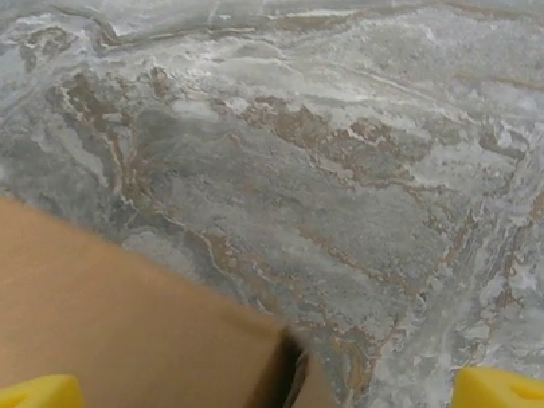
Of the paper box @ <31, 291> and the spot at pixel <75, 3>, which one is farther from the camera?
A. the paper box @ <31, 291>
B. the spot at pixel <75, 3>
-> B.
i need the depth for the spot at pixel <113, 130>
A. 146.0 cm
B. 73.4 cm
C. 36.9 cm
-> C.
Distance of the spot at pixel <353, 4> from the lens?
A. 15.8 cm
B. 24.3 cm
C. 37.3 cm
-> C.
Compute the norm of the vector from the spot at pixel <75, 3> to the paper box @ <31, 291>.
A. 39.7 cm
B. 79.9 cm
-> A.
For this image, determine the depth of the spot at pixel <272, 122>.
A. 21.7 cm
B. 34.0 cm
-> B.
Between the spot at pixel <102, 20> and the spot at pixel <320, 309>, which is nearer the lens?
A. the spot at pixel <102, 20>
B. the spot at pixel <320, 309>
-> B.
The spot at pixel <353, 4> to the spot at pixel <113, 130>, how far?
A. 38.3 cm
B. 19.3 cm
C. 9.8 cm
D. 4.9 cm
-> B.
